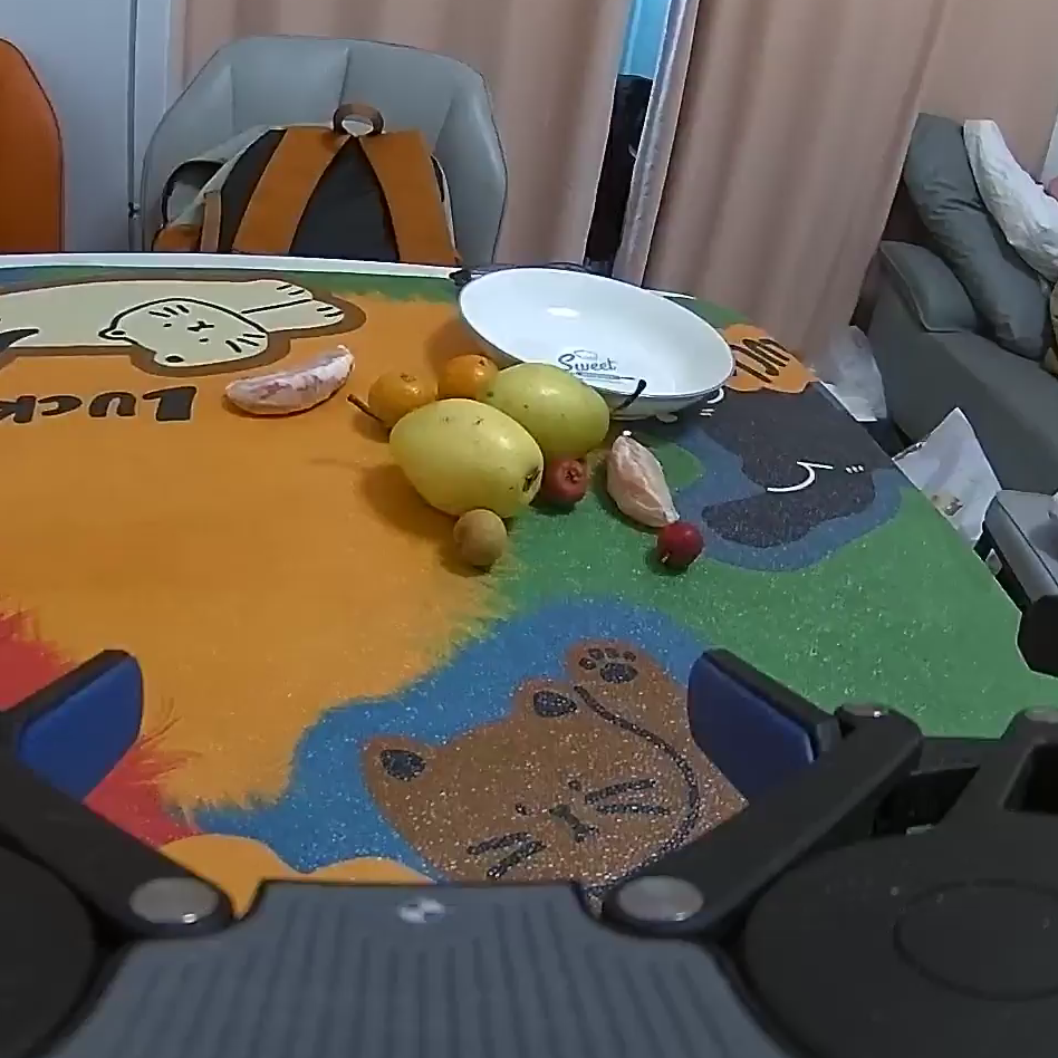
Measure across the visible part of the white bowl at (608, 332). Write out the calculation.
Real size ~ 19.9 cm
Edge pixels: (477, 278), (716, 390)
Size in pixels = sqrt((716 - 477)**2 + (390 - 278)**2) = 264 px
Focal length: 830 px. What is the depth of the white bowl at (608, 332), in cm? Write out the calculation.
Distance from the camera = focal length * real size / size in pixels = 830 * 19.9 / 264 = 62.6 cm
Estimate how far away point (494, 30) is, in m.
1.578
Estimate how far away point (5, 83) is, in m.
1.005
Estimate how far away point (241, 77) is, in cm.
100.3
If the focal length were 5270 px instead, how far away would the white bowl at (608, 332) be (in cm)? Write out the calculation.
Distance from the camera = focal length * real size / size in pixels = 5270 * 19.9 / 264 = 397.2 cm
